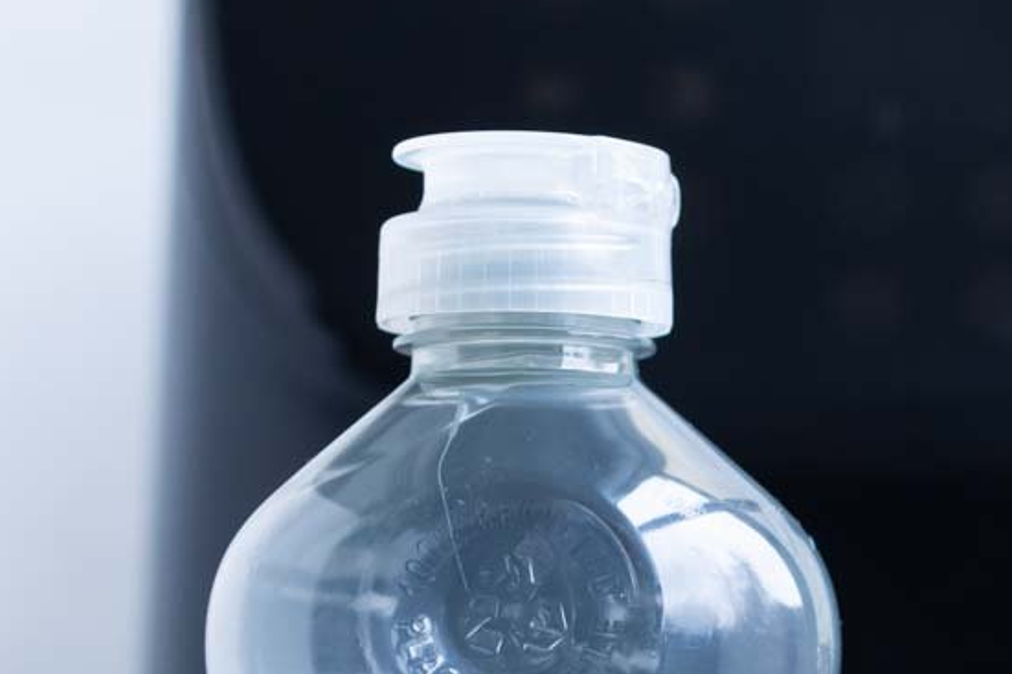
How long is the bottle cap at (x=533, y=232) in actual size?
about 1.3 inches
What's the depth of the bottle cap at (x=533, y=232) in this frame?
about 25.2 inches
